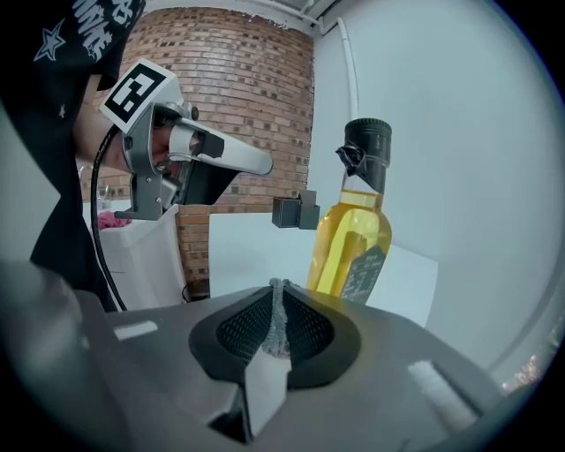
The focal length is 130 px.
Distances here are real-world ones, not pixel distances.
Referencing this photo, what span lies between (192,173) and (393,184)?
61.2 cm

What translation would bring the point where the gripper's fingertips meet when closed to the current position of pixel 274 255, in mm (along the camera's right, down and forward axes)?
(-11, 27, 201)

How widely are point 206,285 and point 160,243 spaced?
497 millimetres

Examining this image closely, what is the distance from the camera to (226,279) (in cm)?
20.6

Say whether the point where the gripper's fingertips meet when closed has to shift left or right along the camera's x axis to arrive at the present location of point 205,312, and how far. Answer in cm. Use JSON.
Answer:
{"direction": "left", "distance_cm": 3.3}

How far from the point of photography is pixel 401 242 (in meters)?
0.396

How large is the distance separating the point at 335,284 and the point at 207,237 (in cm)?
81.7

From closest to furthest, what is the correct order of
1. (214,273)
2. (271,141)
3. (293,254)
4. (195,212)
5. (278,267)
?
1. (214,273)
2. (278,267)
3. (293,254)
4. (195,212)
5. (271,141)

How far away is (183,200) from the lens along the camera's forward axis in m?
0.141

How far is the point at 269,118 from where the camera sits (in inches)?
27.42

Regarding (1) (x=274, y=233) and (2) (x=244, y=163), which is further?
(1) (x=274, y=233)

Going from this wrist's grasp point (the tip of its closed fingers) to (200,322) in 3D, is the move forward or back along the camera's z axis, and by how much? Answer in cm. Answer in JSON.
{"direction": "back", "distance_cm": 5.9}

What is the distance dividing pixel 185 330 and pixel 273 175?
84.5 centimetres

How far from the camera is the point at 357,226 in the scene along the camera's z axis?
0.072m

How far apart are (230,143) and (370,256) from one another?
0.134m

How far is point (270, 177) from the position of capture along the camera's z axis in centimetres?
81.1

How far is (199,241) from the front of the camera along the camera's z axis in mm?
723

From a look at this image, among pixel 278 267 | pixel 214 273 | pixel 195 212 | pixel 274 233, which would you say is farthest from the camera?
pixel 195 212

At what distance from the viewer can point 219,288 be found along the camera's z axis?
0.184 meters

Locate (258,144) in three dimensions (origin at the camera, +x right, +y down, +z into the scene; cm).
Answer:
(-13.9, -45.9, 71.9)

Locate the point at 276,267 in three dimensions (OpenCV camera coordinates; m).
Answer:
(-0.010, 0.093, 0.262)

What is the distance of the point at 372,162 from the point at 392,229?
532mm

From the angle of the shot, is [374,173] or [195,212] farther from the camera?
[195,212]

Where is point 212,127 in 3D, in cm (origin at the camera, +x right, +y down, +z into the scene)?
(-37.6, -51.1, 58.6)

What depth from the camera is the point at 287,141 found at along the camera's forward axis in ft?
2.583

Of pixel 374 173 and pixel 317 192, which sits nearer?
pixel 374 173

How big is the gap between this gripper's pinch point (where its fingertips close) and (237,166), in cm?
10.5
